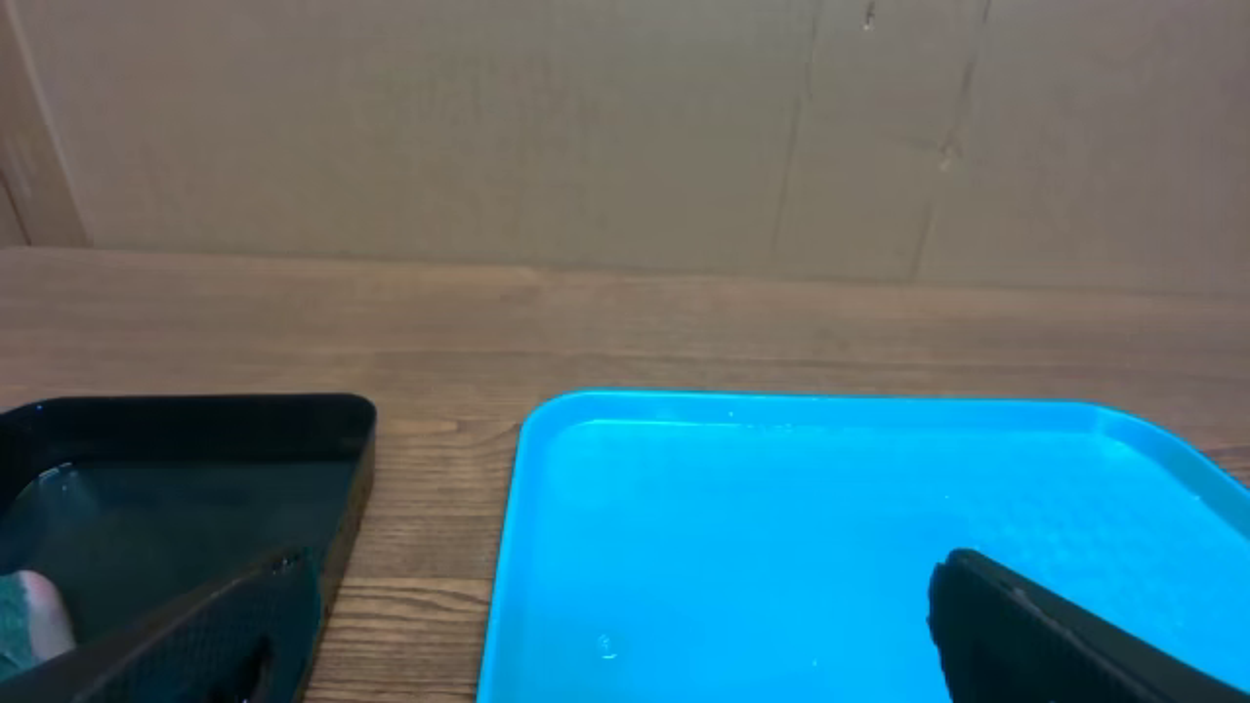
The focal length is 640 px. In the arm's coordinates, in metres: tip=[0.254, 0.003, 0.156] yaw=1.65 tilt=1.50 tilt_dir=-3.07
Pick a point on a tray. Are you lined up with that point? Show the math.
Tray: at (735, 524)
Going straight down, the gripper lands: below the image
Offset right in the image ≈ 0.069 m
Offset up in the image ≈ 0.178 m
Image right, in the arm's axes = (cos(yaw), sin(yaw)) = (cos(1.65), sin(1.65)) = (-0.079, 0.997)
Image up, in the arm's axes = (-sin(yaw), cos(yaw)) = (-0.997, -0.079)
Move = offset right × image right + offset up × image up = 0.069 × (-0.079, 0.997) + 0.178 × (-0.997, -0.079) = (-0.183, 0.055) m
Goal = tip + move = (0.254, 0.003) + (-0.183, 0.055) = (0.071, 0.058) m
Distance to move = √((-0.183)² + 0.055²) = 0.191 m
Lined up (within 0.02 m)? 0.191 ≥ 0.02, so no
